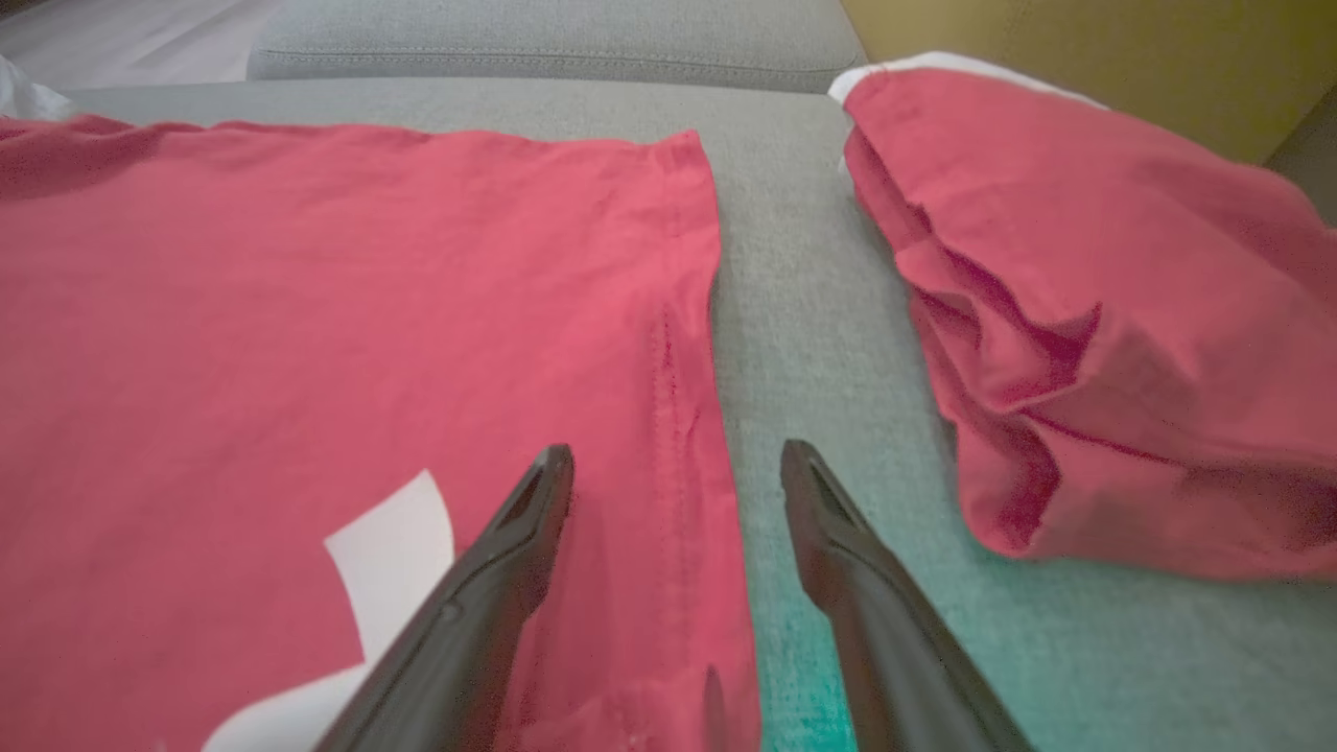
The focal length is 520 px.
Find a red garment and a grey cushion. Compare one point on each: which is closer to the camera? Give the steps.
Red garment: at (327, 311), depth ≈ 13.4 cm
Grey cushion: at (712, 43), depth ≈ 39.6 cm
Compare the depths: 13.4 < 39.6
Answer: red garment
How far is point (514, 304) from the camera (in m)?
0.14
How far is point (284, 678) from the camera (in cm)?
8.7
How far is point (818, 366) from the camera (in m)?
0.14
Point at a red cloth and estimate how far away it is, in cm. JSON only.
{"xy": [1116, 264], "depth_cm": 11.0}
